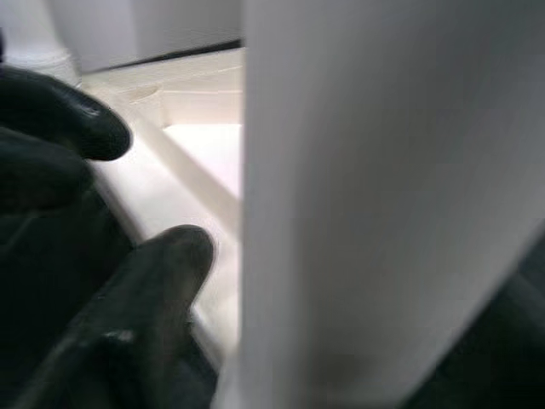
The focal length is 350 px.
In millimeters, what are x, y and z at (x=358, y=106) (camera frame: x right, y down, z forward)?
(11, -12, 43)

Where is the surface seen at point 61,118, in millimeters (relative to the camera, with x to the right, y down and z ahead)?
(-72, -28, 116)

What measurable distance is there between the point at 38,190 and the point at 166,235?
49mm

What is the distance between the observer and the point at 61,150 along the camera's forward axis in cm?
10.6

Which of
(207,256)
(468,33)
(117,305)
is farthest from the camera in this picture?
(207,256)

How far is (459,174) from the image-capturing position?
0.04 metres

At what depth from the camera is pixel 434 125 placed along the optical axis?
4.1 centimetres

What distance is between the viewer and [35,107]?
11.4 cm

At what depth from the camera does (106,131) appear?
0.12 meters

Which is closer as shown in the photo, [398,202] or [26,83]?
[398,202]

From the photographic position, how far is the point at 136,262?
0.222 feet

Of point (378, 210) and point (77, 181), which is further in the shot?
point (77, 181)

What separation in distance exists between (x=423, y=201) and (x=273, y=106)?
0.03 metres

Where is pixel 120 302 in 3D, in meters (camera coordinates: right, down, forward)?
(-0.026, 0.018, 0.059)

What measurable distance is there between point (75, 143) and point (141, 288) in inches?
3.23

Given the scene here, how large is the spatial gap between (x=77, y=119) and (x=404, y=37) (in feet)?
0.37

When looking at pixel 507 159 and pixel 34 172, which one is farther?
pixel 34 172

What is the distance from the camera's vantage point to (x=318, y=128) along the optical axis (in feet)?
0.17

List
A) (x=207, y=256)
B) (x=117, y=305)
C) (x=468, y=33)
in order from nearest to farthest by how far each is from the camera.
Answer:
(x=468, y=33), (x=117, y=305), (x=207, y=256)

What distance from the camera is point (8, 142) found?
0.09 metres

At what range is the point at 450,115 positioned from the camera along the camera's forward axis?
4.0 centimetres

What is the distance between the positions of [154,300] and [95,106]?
0.289ft

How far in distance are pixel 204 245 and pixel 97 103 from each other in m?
0.07
